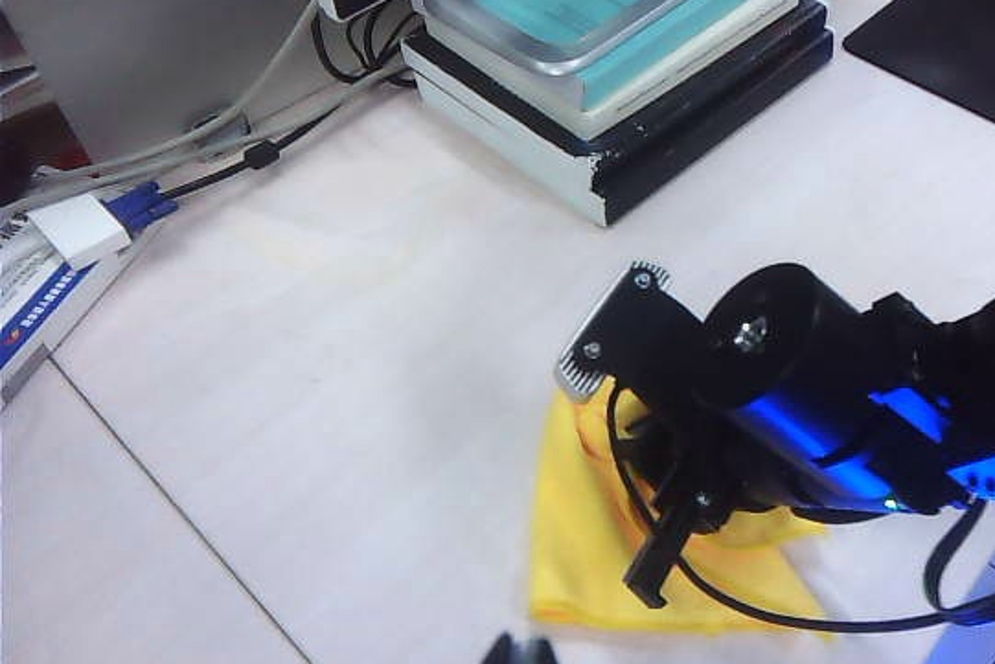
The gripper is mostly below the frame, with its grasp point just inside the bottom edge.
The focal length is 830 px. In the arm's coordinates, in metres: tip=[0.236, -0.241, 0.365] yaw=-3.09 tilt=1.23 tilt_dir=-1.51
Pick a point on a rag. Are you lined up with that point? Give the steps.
Rag: at (589, 545)
Where the gripper would land, going straight down: below the image
Error right in the image ≈ -0.009 m
Error up in the image ≈ 0.172 m
Image right, in the arm's axes = (cos(yaw), sin(yaw)) = (cos(-3.09), sin(-3.09)) = (-0.999, -0.052)
Image up, in the arm's axes = (-sin(yaw), cos(yaw)) = (0.052, -0.999)
Move = error right × image right + error up × image up = -0.009 × (-0.999, -0.052) + 0.172 × (0.052, -0.999) = (0.018, -0.171) m
New position = tip + move = (0.236, -0.241) + (0.018, -0.171) = (0.254, -0.412) m
Distance to move = √(0.018² + (-0.171)²) = 0.172 m
Lined up (within 0.02 m)? 0.172 ≥ 0.02, so no
